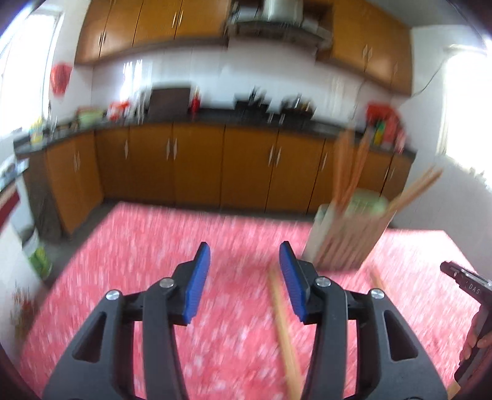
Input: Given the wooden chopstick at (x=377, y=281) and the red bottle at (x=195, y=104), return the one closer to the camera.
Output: The wooden chopstick.
